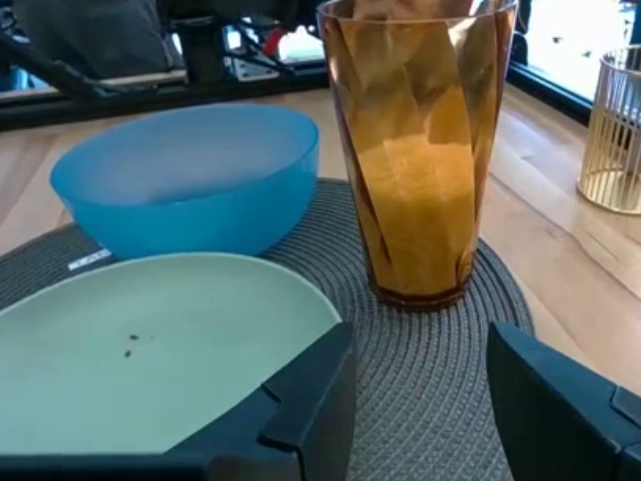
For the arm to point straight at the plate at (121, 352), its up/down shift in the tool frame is 84 mm down.
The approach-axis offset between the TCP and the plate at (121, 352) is 145 mm.
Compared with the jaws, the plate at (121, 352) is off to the left.
